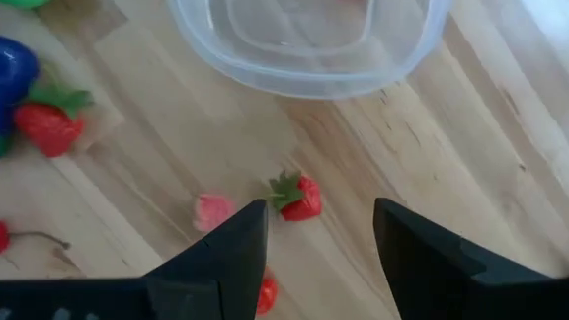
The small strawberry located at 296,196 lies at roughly 8 inches from the camera.
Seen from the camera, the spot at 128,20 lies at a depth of 8 inches.
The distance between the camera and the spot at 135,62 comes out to 9 inches.
